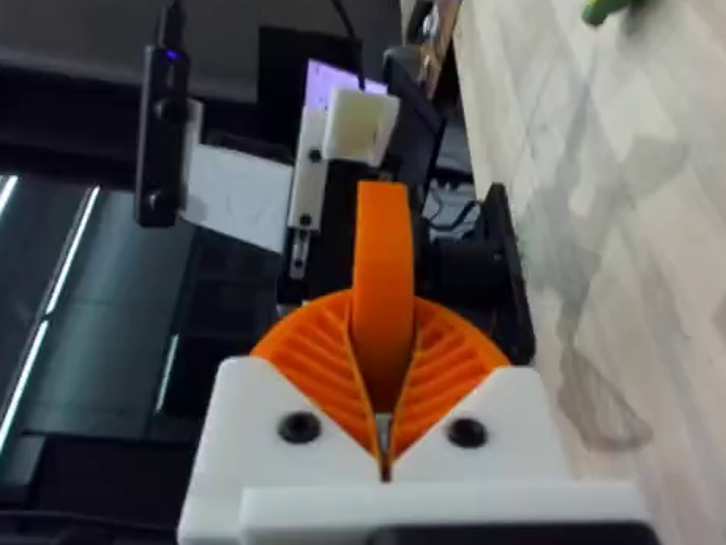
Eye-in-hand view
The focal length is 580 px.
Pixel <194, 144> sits 0.397 m from the camera.
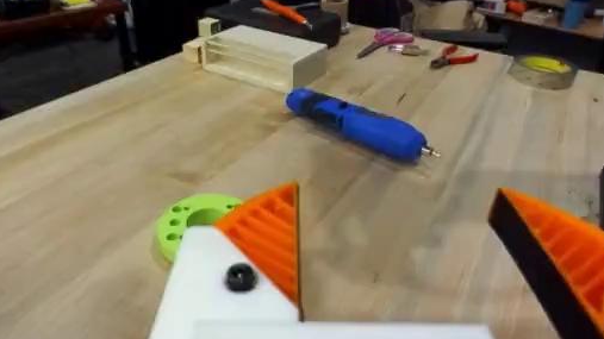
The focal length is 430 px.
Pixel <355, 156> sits 0.536 m from the camera.
